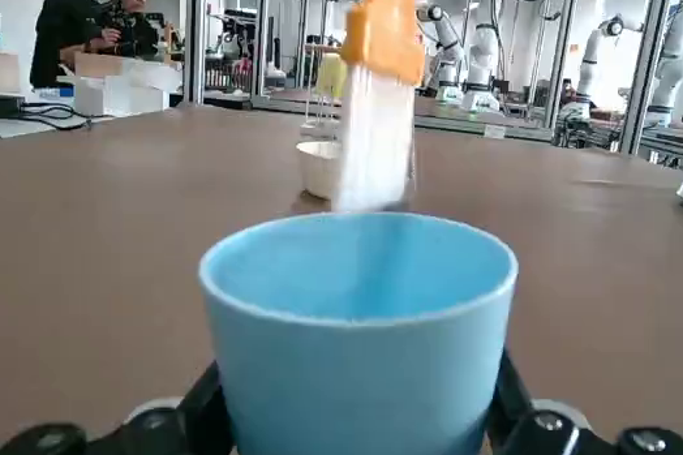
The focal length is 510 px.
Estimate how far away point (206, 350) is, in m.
0.228
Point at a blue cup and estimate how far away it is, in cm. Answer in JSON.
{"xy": [360, 323], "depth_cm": 9.2}
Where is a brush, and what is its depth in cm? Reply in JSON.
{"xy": [383, 54], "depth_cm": 15.1}
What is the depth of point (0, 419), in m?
0.173
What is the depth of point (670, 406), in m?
0.228
